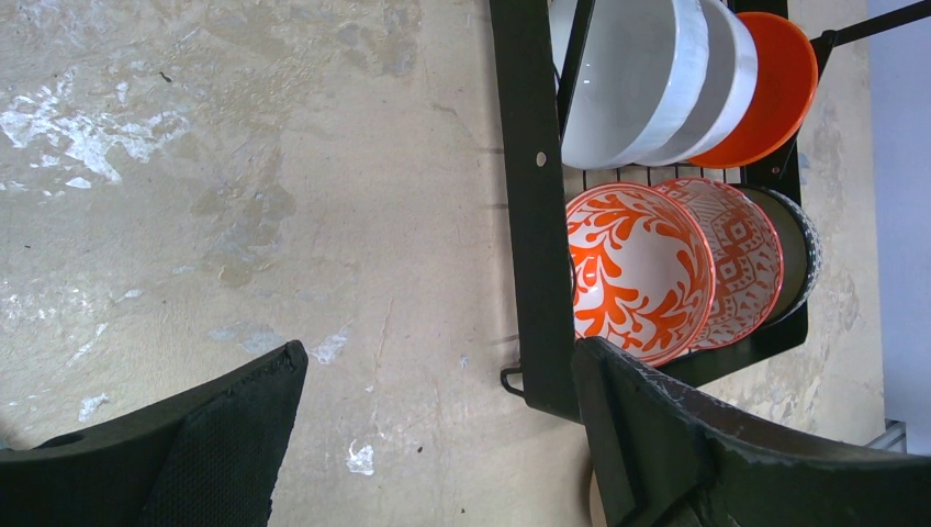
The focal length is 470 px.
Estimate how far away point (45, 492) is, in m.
0.058
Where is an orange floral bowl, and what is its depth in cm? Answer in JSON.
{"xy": [741, 236], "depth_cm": 30.6}
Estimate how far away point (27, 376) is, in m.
0.196
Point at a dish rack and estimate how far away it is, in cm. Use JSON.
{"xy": [545, 181], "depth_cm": 26.5}
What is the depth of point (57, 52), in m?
0.202
